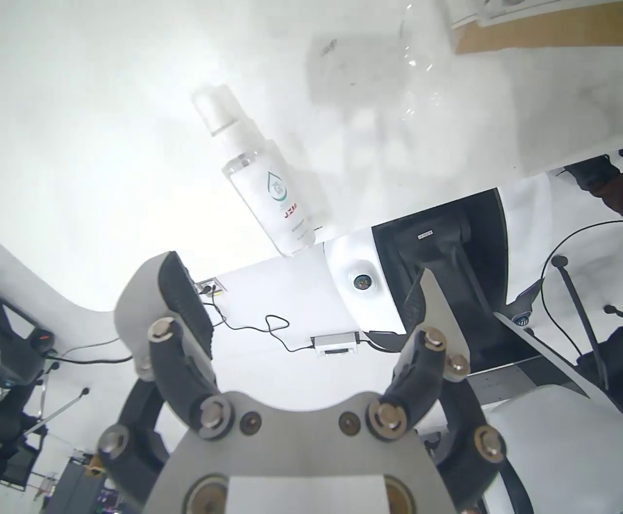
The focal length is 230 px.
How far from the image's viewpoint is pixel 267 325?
4.210ft

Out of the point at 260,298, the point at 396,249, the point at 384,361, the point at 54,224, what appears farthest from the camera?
the point at 384,361

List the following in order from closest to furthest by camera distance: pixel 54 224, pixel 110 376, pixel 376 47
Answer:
pixel 376 47, pixel 54 224, pixel 110 376

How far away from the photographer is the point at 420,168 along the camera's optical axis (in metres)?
0.20

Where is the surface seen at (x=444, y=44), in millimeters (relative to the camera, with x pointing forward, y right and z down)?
(147, 97, -148)

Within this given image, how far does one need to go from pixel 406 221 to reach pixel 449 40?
56.5 cm

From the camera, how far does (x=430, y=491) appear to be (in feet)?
0.15

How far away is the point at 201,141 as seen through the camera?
0.615 ft

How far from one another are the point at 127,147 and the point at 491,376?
2.841ft

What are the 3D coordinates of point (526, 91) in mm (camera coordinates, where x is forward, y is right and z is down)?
(162, 173, -130)

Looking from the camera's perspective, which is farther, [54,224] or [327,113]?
[54,224]

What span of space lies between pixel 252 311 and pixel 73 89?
113.5cm

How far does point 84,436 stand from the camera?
2320 millimetres

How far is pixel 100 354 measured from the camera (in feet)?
4.93

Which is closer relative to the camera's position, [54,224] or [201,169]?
[201,169]

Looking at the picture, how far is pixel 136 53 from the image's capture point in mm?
150

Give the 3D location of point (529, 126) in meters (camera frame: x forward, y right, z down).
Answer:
(0.176, 0.187, -0.110)

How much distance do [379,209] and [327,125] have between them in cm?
9.0

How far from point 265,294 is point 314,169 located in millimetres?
995

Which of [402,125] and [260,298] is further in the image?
[260,298]

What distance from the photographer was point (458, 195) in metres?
0.21

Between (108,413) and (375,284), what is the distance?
9.505ft

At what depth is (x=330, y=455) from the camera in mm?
53
